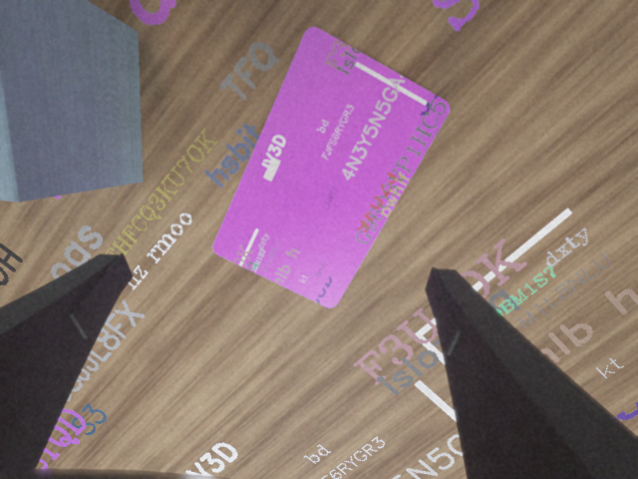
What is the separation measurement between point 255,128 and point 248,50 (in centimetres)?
2.4

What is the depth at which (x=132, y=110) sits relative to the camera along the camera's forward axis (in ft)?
0.34

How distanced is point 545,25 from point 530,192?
0.05m

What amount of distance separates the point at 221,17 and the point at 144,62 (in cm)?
3.0

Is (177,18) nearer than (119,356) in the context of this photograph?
Yes

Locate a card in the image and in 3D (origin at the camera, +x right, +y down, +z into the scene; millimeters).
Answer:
[327, 169], at (3, -25, 112)

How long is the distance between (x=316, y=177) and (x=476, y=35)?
0.222 ft

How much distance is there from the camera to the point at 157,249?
124mm

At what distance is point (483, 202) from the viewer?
114 millimetres

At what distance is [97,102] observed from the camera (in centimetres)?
8.9

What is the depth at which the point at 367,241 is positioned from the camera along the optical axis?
0.12m

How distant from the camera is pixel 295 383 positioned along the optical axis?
13.8cm

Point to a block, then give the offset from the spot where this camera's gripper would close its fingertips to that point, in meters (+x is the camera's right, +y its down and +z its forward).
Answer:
[67, 100], offset (-0.052, -0.044, -0.010)

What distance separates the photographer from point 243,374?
138 millimetres

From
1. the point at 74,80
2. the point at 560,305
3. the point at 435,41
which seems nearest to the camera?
the point at 74,80

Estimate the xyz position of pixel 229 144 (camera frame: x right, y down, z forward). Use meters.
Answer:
(-0.032, -0.034, 0.112)

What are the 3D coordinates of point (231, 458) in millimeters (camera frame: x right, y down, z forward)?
(-42, 105, 151)

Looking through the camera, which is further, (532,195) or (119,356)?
(119,356)

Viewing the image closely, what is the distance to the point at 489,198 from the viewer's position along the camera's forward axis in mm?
114
